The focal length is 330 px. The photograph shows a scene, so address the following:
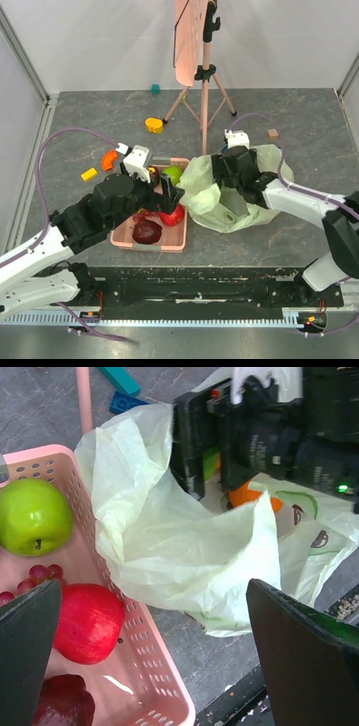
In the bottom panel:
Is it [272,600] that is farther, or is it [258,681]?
[258,681]

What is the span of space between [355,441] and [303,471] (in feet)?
0.136

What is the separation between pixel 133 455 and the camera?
0.250 meters

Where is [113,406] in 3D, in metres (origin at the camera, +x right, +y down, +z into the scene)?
(-0.093, -0.194, 0.445)

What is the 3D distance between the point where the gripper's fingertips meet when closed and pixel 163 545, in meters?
0.099

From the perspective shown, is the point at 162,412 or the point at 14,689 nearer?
the point at 14,689

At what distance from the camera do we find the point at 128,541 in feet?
0.824

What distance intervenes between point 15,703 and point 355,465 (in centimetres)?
23.0

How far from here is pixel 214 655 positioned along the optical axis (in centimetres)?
39.5

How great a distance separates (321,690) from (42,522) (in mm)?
273

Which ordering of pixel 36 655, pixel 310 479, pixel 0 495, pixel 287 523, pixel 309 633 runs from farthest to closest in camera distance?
pixel 287 523 > pixel 0 495 > pixel 310 479 > pixel 36 655 > pixel 309 633

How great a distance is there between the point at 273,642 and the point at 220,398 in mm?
202

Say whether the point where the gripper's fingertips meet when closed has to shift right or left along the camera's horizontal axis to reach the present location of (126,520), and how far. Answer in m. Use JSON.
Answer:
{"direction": "left", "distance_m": 0.029}

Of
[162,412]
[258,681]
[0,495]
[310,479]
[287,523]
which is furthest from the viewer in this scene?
[287,523]

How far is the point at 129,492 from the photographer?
250mm

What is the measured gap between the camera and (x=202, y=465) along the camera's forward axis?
279mm

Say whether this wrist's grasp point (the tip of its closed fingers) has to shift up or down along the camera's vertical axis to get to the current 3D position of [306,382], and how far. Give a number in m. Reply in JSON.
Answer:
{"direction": "up", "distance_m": 0.116}

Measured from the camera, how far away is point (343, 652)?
0.075 meters

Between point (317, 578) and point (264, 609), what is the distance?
0.207 meters

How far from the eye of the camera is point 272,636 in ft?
0.386

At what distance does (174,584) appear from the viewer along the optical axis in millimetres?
230

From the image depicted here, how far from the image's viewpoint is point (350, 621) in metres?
0.494

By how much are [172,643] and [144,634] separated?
0.266ft

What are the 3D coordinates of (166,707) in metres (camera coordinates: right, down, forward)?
(-0.012, 0.155, 0.312)

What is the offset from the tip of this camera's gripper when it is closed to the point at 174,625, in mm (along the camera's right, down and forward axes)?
(6, 76, 239)

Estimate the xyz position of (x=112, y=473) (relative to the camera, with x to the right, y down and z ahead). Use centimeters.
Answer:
(-5.4, -5.8, 25.3)

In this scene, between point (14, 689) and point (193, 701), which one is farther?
point (193, 701)
